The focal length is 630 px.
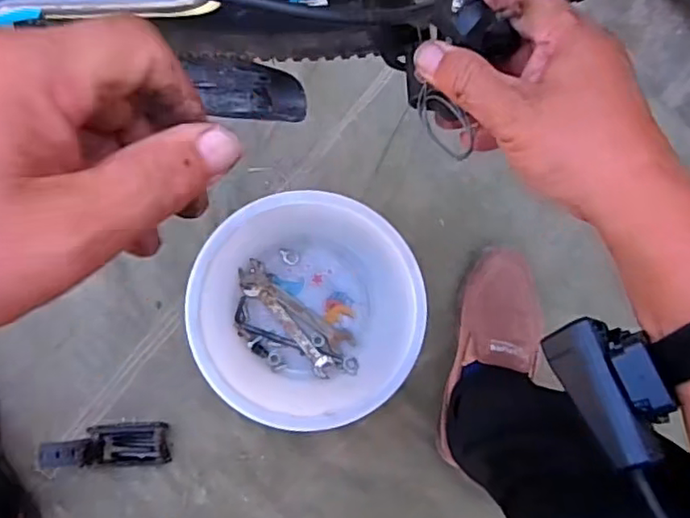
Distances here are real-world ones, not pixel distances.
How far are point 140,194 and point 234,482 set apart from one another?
23.98 inches

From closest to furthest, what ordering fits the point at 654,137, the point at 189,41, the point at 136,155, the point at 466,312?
the point at 136,155 → the point at 654,137 → the point at 189,41 → the point at 466,312

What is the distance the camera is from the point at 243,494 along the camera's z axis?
0.720 meters

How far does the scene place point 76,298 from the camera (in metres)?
0.724

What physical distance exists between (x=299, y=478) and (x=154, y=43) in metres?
0.615

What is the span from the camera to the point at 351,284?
75.6 centimetres

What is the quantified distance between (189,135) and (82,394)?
621mm

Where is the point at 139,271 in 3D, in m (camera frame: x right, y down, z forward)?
(-0.239, 0.015, 0.734)

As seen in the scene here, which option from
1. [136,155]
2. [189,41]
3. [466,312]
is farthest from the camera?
[466,312]

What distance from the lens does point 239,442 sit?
73.2 centimetres

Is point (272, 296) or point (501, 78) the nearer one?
point (501, 78)

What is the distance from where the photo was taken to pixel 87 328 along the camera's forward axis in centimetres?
73.0

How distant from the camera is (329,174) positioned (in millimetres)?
753

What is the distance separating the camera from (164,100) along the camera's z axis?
20.4 cm

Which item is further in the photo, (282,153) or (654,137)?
(282,153)

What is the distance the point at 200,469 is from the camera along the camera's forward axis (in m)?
0.733

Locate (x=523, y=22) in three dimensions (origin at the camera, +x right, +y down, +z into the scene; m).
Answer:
(0.089, -0.119, 0.315)

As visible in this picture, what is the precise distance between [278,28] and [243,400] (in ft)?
1.246

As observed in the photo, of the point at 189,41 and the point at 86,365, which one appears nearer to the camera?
the point at 189,41

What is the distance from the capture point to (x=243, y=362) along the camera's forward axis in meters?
0.717

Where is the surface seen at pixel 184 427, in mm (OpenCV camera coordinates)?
(-189, 199, 743)

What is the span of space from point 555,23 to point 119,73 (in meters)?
0.208

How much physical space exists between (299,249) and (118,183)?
56.5 centimetres
